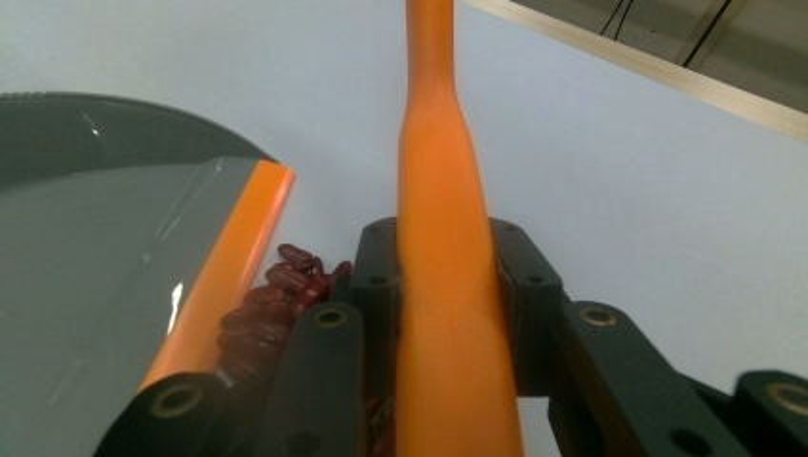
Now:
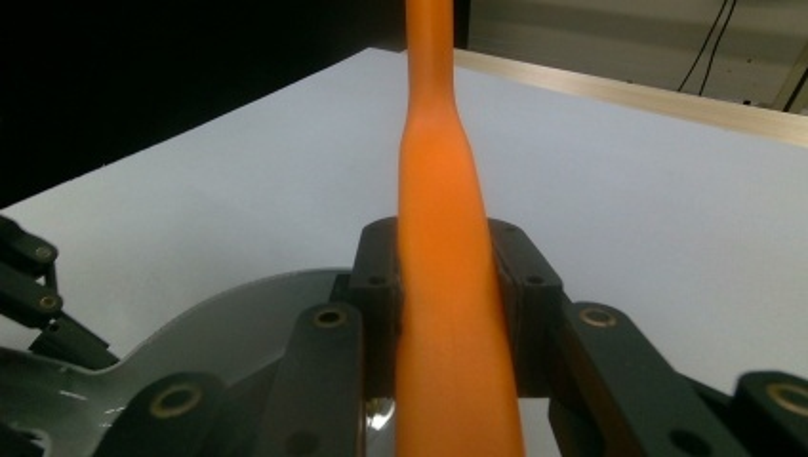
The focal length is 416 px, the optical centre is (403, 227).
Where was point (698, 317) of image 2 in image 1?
[514, 212]
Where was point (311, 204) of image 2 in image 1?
[132, 66]
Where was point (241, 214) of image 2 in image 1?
[34, 64]
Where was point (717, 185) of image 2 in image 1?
[570, 102]
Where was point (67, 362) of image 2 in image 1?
moved
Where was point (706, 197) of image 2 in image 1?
[557, 110]
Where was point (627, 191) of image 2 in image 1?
[486, 96]
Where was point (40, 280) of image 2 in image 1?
moved
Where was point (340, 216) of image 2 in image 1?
[164, 82]
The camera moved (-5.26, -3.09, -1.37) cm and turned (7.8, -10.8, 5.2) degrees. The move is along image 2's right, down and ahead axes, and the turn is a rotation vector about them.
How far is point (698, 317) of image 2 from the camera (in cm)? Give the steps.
Same point in image 1: (514, 212)
Lens distortion: small
With the camera's turn undone = (514, 212) rotated by (-7.8, 10.8, -5.2) degrees = (605, 255)
Disparity in x = 605 - 698 = -93 px
Pixels from centre = 605 - 403 = 202 px
Depth = (focal length * move right - pixels from centre * move ahead) / disparity = (416 * (-5.26) - 202 * (-1.37)) / (-93) = (-2188.16 - (-276.74)) / (-93) = -1911.42 / (-93) = 20.6 cm
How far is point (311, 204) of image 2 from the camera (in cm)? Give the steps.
Same point in image 1: (132, 66)
Lens distortion: small
With the camera's turn undone = (132, 66) rotated by (-7.8, 10.8, -5.2) degrees = (231, 158)
Disparity in x = 231 - 311 = -80 px
Pixels from centre = 231 - 403 = -172 px
Depth = (focal length * move right - pixels from centre * move ahead) / disparity = (416 * (-5.26) - (-172) * (-1.37)) / (-80) = (-2188.16 - 235.64) / (-80) = -2423.8 / (-80) = 30.3 cm
